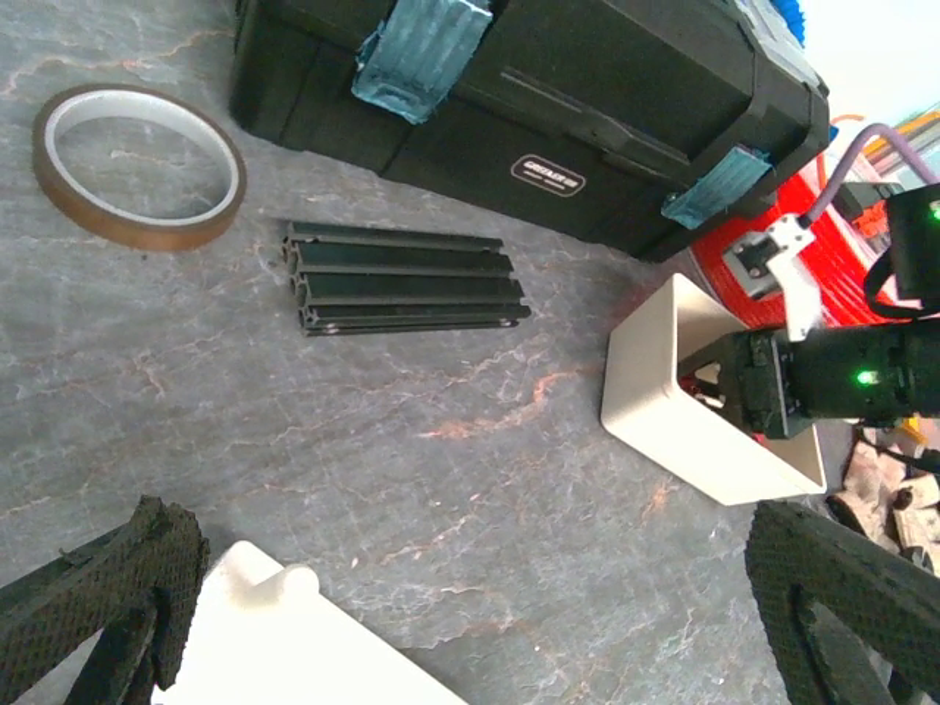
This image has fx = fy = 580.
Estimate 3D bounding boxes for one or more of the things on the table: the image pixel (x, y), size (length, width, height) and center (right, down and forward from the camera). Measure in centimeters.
- brown tape roll: [66, 109]; [9.1, 8.8, 1.6]; [-16.1, -9.2, 29.1] cm

